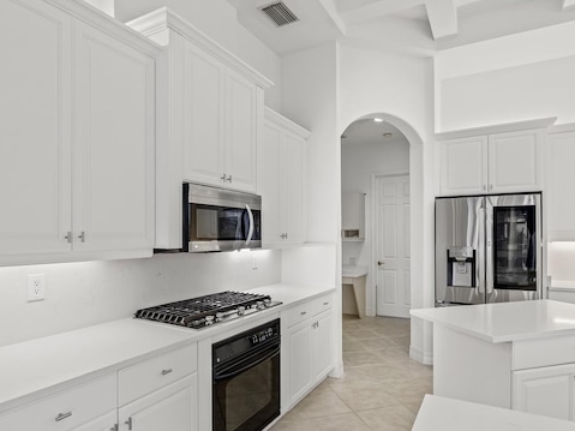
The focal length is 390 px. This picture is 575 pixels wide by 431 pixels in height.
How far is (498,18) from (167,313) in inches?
163

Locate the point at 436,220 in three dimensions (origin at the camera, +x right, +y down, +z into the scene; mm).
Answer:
(1616, 56, 4279)

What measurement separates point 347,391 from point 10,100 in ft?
10.7

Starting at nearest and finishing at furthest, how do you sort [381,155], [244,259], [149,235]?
[149,235]
[244,259]
[381,155]

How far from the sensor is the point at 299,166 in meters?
3.91

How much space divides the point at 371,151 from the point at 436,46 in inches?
105

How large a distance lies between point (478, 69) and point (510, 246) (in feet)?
6.82

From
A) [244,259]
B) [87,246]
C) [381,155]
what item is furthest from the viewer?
[381,155]

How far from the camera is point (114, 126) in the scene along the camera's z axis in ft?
6.49

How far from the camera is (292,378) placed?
120 inches

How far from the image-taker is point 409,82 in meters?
4.43

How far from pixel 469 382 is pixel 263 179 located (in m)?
1.95

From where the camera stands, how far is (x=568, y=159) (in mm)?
3991

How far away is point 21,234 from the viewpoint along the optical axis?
1.56 metres

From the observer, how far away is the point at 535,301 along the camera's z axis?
9.46ft

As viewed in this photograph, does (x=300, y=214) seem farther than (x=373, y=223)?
No

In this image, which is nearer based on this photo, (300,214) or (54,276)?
(54,276)

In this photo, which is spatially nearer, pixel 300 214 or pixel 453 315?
pixel 453 315

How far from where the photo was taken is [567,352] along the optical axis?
83.4 inches

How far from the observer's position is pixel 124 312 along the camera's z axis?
2349mm

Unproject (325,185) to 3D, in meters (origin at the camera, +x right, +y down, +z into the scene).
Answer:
(0.39, -0.30, 4.00)

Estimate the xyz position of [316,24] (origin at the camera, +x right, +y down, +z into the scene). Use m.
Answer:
(0.26, -1.76, 3.69)

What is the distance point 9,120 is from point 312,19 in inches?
111
